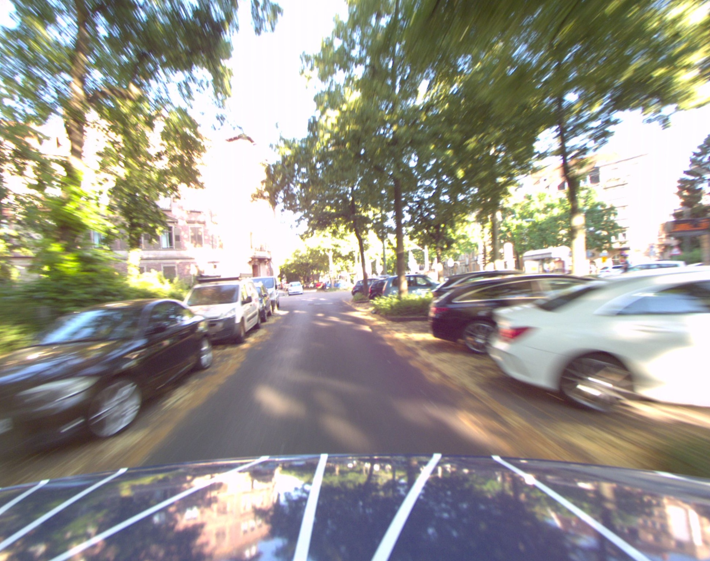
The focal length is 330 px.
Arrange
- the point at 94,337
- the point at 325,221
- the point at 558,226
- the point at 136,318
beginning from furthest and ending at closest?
the point at 558,226
the point at 325,221
the point at 136,318
the point at 94,337

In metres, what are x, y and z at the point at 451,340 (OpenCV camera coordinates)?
(1.80, 1.15, 6.63)

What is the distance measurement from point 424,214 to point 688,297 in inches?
831

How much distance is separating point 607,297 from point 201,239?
35.6 m

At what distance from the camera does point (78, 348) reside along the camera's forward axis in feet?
12.4

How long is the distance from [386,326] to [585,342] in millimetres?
7527

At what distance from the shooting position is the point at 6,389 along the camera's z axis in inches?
111

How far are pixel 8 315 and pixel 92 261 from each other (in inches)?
92.6

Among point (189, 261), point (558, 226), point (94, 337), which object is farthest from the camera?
point (558, 226)

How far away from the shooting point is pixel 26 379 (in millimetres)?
3022

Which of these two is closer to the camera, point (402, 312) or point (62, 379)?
point (62, 379)

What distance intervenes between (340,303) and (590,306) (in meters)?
18.4

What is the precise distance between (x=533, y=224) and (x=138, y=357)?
6344 cm

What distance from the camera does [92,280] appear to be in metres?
7.90

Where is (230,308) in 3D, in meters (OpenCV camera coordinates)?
(-3.34, 0.75, 8.54)

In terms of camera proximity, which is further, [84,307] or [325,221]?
[325,221]

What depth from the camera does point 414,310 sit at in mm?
11710

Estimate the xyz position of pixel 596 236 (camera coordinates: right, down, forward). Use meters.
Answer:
(36.56, -6.74, 55.30)

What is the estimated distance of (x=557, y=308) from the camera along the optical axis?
165 inches

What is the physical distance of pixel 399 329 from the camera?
10.2 meters

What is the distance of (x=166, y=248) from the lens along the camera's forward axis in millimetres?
31712

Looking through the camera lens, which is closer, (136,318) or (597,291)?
(597,291)

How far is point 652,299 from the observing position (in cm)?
359
